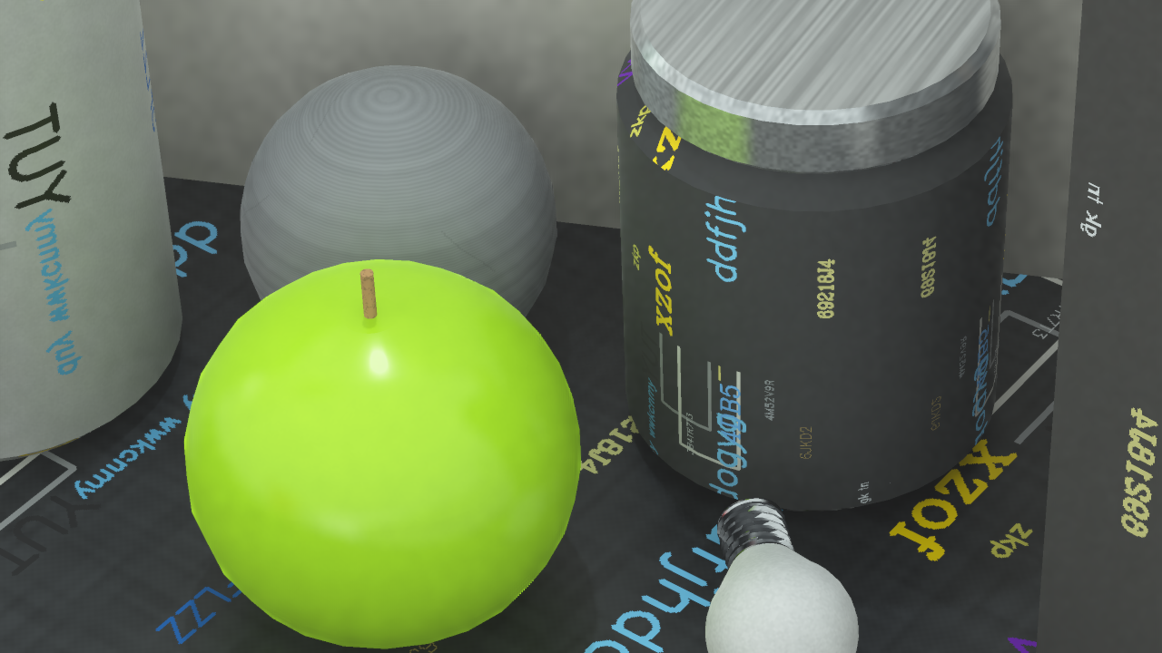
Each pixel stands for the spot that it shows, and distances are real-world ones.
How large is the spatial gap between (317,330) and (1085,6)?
0.537 feet

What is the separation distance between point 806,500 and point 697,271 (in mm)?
58

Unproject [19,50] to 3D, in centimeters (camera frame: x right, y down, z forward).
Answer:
(-10.7, -5.3, 68.4)

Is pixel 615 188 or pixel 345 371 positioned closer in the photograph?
pixel 345 371

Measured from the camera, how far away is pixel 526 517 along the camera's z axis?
2.209 feet

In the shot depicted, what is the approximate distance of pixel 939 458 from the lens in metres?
0.726

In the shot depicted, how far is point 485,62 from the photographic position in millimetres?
783

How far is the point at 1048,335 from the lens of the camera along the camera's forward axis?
77.2 cm

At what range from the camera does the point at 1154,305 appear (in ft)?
2.032

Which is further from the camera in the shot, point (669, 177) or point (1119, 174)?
point (669, 177)

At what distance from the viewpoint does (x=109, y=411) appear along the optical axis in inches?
29.51

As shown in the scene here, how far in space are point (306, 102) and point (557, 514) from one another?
0.114 m

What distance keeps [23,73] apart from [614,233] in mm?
165

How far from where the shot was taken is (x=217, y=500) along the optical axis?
2.214 feet

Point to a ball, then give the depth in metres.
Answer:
(400, 184), 0.722 metres

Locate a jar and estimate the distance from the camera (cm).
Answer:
[812, 240], 67.8 cm

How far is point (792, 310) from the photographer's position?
69.0 centimetres

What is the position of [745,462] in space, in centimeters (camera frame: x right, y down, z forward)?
(3.3, 2.7, 71.9)

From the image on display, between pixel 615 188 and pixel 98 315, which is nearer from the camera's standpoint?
pixel 98 315
